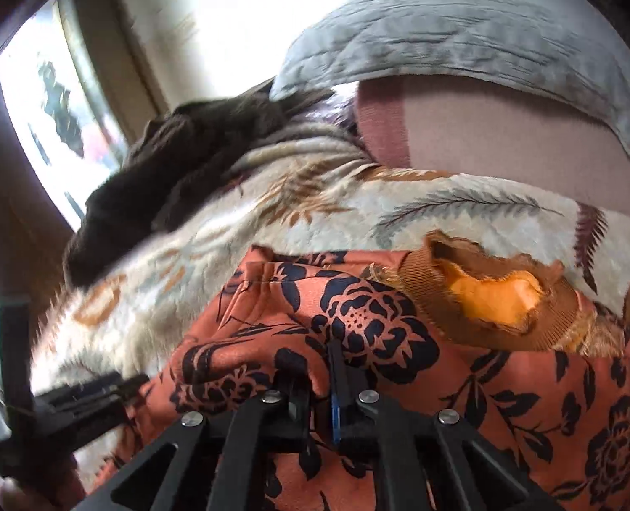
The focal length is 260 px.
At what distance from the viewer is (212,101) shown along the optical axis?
1.493ft

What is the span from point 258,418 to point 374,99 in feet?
1.499

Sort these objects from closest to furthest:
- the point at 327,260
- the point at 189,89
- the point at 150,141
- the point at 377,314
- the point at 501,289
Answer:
the point at 377,314 → the point at 501,289 → the point at 327,260 → the point at 150,141 → the point at 189,89

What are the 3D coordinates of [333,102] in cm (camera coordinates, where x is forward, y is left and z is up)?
(47.5, -3.7, 32.4)

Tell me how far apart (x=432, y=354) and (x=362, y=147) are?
0.402 meters

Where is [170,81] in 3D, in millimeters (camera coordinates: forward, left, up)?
(779, 604, 754)

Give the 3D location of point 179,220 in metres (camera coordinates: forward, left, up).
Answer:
(0.389, 0.226, 0.062)

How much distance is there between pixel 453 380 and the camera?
4.28 inches

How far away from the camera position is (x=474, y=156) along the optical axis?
1.058 feet

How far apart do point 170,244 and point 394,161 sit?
0.401 m

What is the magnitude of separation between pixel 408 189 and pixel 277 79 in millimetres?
286

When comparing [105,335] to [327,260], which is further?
[105,335]

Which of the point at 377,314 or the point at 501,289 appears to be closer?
the point at 377,314

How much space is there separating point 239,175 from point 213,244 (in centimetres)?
16.8

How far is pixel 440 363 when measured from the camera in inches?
4.45

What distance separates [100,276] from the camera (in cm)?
36.8

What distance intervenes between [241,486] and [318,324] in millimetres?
113

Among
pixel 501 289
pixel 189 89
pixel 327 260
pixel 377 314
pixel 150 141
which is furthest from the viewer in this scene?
pixel 189 89

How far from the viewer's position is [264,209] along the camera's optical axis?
1.135ft

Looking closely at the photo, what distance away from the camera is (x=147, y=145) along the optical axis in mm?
401

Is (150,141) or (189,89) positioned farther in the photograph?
(189,89)

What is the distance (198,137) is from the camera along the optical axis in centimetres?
40.2

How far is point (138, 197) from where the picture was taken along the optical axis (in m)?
0.367
